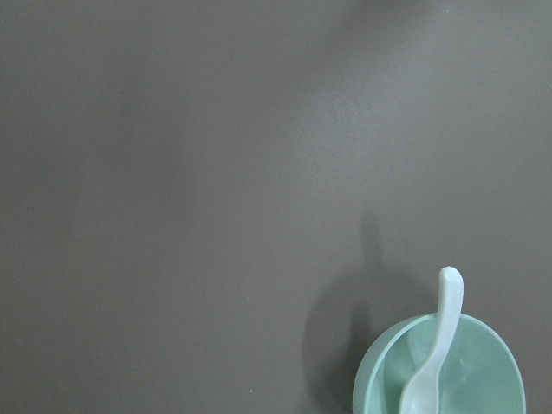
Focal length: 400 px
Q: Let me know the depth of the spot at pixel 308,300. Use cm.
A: Estimated at 31.4 cm.
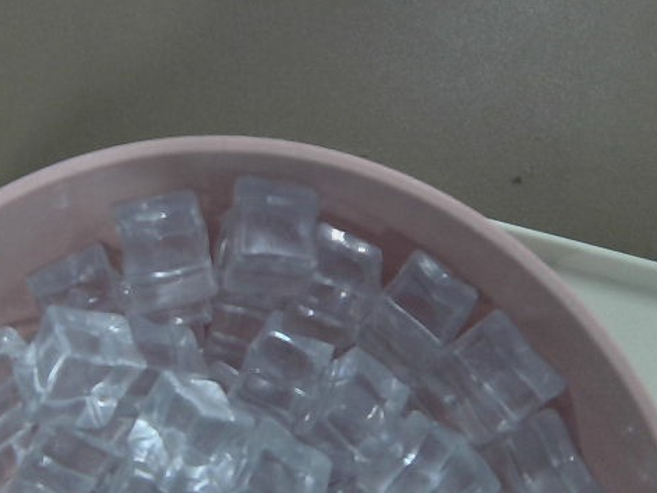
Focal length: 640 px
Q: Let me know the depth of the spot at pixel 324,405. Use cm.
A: Estimated at 17.3 cm.
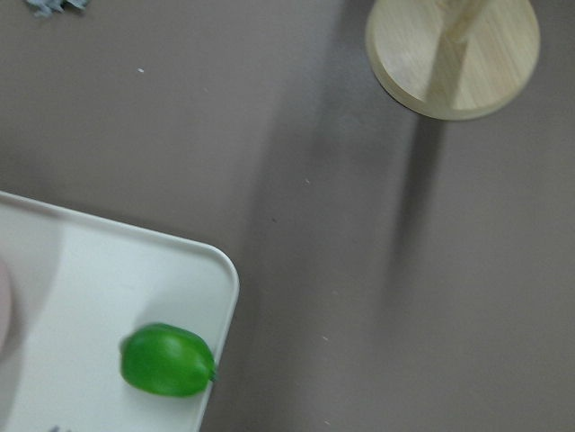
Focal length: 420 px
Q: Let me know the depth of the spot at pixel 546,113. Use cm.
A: Estimated at 35.9 cm.
